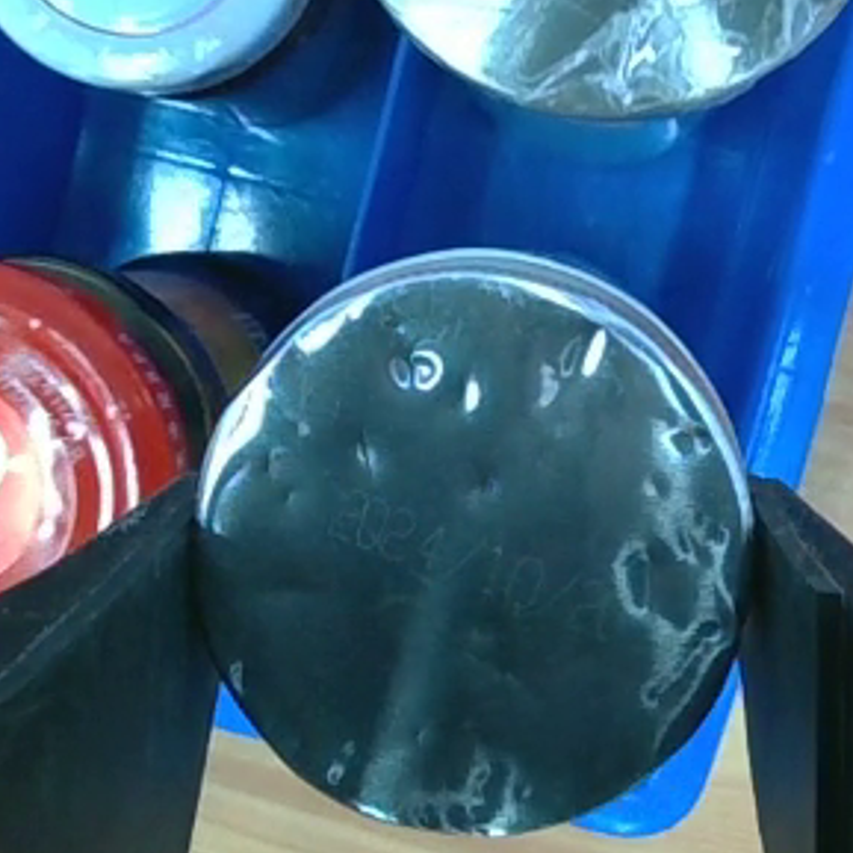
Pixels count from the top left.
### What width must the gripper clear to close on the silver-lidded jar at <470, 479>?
5.4cm

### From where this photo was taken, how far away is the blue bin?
31.0cm

